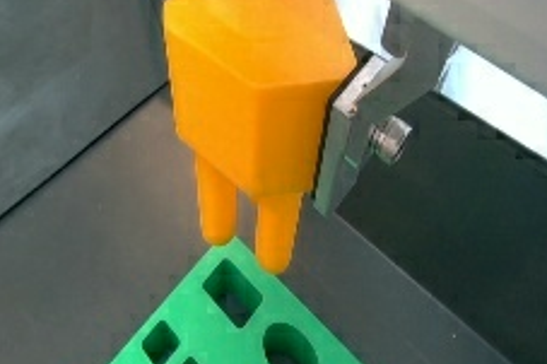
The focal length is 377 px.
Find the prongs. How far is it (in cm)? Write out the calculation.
Position in the image: (273, 223)
Edge pixels: (257, 229), (295, 234)
Apparent span = sqrt((295 - 257)^2 + (234 - 229)^2) = 38 px
Physical span ≈ 1.7 cm
Depth = focal length * physical span / apparent span = 377 * 1.7 / 38 = 16.9 cm
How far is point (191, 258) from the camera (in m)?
0.438
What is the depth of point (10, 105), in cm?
47.2
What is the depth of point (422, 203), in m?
0.378
